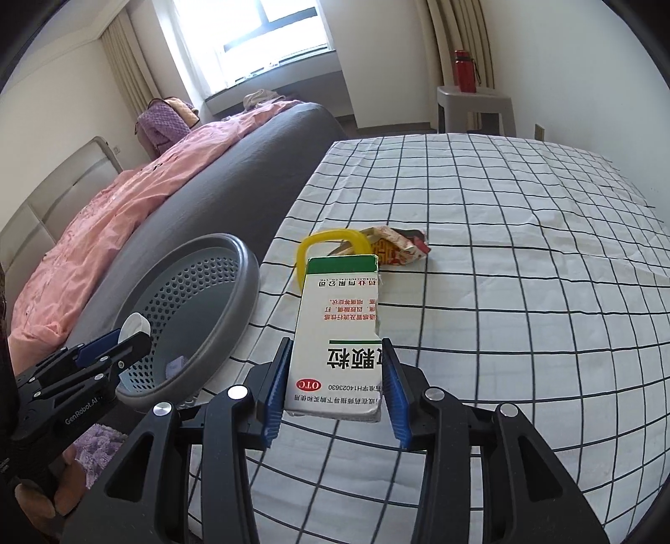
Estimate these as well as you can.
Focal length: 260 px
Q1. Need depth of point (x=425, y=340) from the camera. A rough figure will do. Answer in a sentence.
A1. It's 19 cm away.

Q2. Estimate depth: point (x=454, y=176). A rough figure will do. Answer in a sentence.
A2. It's roughly 33 cm from the lens.

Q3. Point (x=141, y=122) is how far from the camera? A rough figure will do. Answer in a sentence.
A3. It's about 119 cm away.

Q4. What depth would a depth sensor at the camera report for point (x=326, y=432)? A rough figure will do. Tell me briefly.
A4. About 16 cm.

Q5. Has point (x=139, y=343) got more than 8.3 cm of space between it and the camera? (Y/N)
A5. Y.

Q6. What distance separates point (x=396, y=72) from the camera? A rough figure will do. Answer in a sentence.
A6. That's 134 cm.

